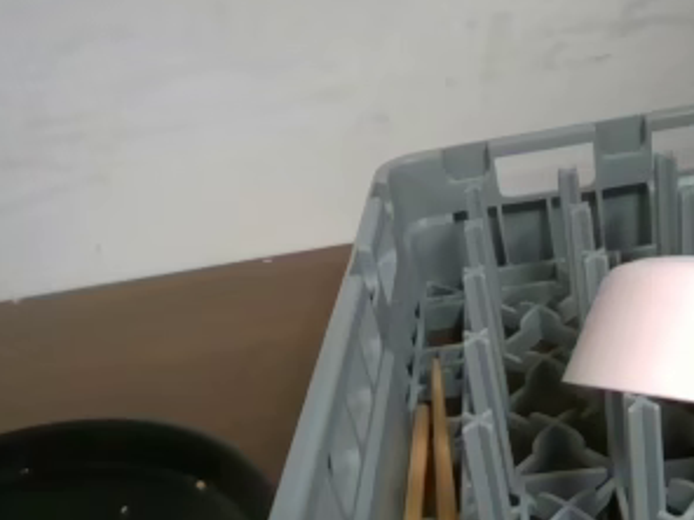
[request] Depth to pixel (552,441), please. Answer in a sentence.
[reply] From where the picture was taken, pixel (552,441) is about 335 mm away.
[request] What is the true 3D distance from pixel (66,293) to pixel (552,441)? Answer in a sentence.
[reply] The segment joining pixel (66,293) and pixel (552,441) has a length of 499 mm.
[request] which of pixel (55,120) and pixel (538,272) does the camera see from farther away
Answer in a sentence.
[reply] Between pixel (55,120) and pixel (538,272), the one lying at greater depth is pixel (55,120).
[request] Is pixel (195,87) less than 1400 mm away from where the picture was taken? (yes/no)
[reply] Yes.
[request] ok so pixel (198,71) and pixel (66,293), which one is further away from the camera in this shot
Answer in a sentence.
[reply] Of pixel (198,71) and pixel (66,293), the more remote from the camera is pixel (66,293).
[request] How far into the scene is pixel (322,240), counting from the camera? Answer in a sentence.
[reply] Along the camera's viewing axis, pixel (322,240) is 653 mm out.
